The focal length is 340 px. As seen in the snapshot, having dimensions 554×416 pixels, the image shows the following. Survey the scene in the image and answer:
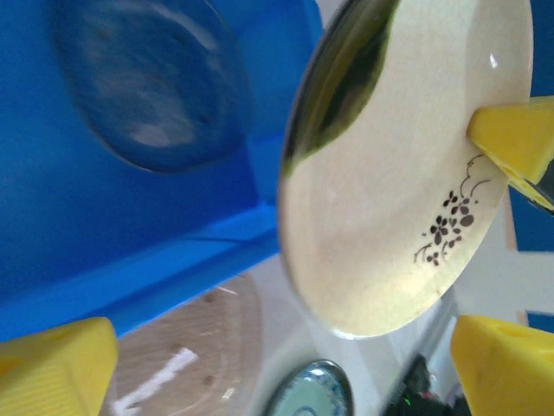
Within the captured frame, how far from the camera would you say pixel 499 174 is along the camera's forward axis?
17.7 centimetres

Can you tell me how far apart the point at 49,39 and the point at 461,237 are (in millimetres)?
267

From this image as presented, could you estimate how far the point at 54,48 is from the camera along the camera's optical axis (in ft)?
0.684

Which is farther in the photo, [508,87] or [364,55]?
[508,87]

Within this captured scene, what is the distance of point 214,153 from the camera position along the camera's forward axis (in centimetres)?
28.6

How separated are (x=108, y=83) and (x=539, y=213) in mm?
673

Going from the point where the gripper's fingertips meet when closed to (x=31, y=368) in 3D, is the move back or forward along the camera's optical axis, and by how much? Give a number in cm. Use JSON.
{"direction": "back", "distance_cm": 2.8}

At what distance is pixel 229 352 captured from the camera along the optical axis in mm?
296

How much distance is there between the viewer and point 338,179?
0.125 meters

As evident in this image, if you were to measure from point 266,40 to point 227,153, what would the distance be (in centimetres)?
9.8

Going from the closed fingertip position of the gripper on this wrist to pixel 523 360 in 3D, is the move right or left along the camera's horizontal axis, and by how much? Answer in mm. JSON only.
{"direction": "right", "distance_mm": 48}

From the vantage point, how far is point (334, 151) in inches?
4.68

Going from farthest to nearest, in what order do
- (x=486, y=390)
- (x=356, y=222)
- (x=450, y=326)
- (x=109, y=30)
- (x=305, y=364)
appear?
(x=450, y=326) > (x=305, y=364) > (x=109, y=30) > (x=356, y=222) > (x=486, y=390)

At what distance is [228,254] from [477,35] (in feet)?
0.510

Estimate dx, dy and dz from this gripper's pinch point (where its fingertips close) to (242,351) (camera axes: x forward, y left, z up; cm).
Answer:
(21.3, 3.3, -9.5)

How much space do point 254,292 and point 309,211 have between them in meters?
0.224

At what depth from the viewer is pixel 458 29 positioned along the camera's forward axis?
0.449ft

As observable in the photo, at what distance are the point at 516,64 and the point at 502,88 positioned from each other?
0.037 feet

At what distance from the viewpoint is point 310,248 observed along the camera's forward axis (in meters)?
0.117

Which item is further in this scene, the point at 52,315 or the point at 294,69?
the point at 294,69

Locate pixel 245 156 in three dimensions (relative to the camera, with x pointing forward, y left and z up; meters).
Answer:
(0.315, 0.030, 0.047)

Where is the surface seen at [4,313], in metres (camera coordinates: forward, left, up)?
(0.185, 0.150, -0.058)

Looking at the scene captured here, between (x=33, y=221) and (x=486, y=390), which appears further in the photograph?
(x=33, y=221)

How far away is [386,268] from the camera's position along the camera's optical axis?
157mm

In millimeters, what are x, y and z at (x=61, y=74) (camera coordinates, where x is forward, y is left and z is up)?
(210, 135, 83)

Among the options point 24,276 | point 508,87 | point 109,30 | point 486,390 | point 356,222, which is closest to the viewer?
point 486,390

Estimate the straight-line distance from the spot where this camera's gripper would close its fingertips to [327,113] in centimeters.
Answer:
6.7
